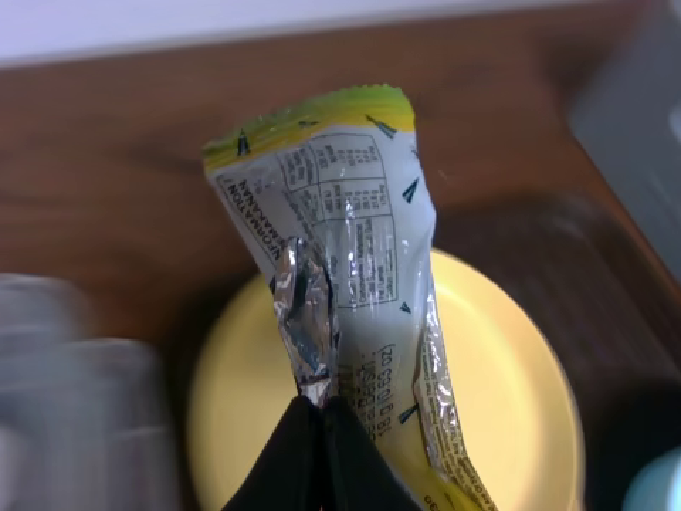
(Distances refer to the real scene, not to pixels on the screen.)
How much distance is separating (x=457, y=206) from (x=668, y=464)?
176 mm

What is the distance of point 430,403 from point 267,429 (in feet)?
0.479

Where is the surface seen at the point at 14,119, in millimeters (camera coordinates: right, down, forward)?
(-219, -91, 295)

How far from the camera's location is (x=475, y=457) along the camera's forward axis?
0.237 meters

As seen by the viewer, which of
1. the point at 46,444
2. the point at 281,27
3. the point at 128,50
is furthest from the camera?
the point at 281,27

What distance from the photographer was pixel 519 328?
0.255m

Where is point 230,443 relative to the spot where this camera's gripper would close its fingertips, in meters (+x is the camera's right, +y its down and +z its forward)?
(-0.046, 0.055, 0.121)

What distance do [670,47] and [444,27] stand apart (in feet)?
0.572

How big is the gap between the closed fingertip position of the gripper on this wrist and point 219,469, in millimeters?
136

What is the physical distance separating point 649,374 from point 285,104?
0.950ft

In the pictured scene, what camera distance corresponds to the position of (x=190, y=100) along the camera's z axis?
0.325 meters

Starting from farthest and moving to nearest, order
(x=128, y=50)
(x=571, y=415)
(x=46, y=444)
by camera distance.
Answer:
(x=128, y=50)
(x=571, y=415)
(x=46, y=444)

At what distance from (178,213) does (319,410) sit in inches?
8.93

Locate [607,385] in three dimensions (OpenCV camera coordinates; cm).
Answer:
(15.2, 7.4, 26.9)

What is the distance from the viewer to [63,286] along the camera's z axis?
24.9 centimetres

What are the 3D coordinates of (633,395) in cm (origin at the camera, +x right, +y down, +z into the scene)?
(16.6, 7.9, 26.9)

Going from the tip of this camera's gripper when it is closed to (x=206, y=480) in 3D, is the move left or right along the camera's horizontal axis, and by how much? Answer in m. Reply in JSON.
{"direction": "left", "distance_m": 0.053}

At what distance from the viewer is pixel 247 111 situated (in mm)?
328

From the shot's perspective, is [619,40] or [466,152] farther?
[619,40]

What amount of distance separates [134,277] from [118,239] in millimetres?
28

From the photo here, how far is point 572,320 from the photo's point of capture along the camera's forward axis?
0.286 metres

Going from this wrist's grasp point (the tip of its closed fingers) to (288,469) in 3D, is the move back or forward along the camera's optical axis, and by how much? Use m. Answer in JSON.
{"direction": "back", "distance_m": 0.030}

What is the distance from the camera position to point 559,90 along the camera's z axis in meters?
0.386

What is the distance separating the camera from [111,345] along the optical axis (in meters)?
0.227

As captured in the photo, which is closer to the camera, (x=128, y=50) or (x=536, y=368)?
(x=536, y=368)

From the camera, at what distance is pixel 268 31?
1.209 feet

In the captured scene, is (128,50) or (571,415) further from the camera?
(128,50)
